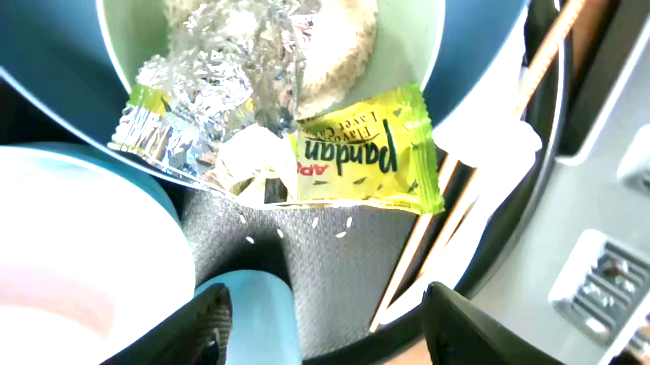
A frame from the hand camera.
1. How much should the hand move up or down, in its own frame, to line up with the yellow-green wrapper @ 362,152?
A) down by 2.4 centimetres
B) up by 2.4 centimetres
B)
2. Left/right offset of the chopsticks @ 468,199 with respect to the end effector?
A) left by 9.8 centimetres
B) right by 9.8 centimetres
B)
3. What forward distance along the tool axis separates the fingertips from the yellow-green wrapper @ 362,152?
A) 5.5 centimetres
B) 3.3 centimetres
A)
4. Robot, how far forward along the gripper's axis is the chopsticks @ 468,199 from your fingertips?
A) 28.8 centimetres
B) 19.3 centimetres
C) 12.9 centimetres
C)
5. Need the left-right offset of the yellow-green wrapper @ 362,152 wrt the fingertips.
right by 1.5 centimetres
